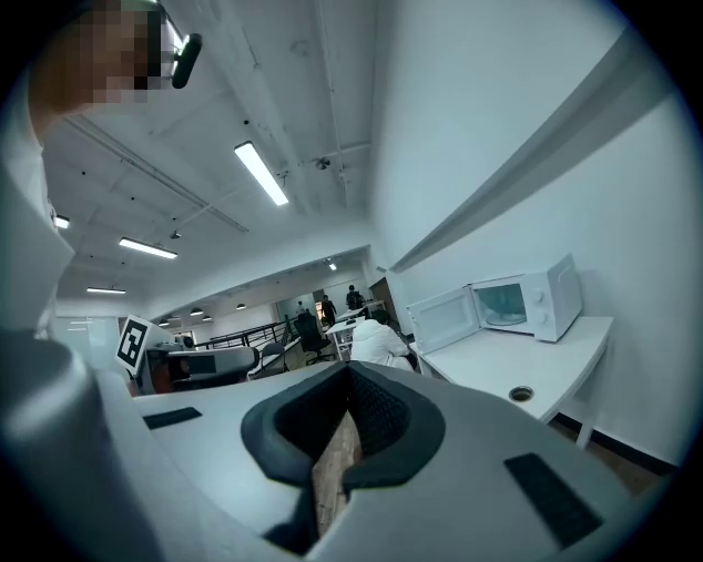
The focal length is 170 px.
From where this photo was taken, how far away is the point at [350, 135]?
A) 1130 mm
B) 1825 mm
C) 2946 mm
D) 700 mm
B
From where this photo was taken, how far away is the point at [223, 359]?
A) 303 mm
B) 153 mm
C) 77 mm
B
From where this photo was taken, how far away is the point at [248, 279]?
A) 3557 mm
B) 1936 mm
A
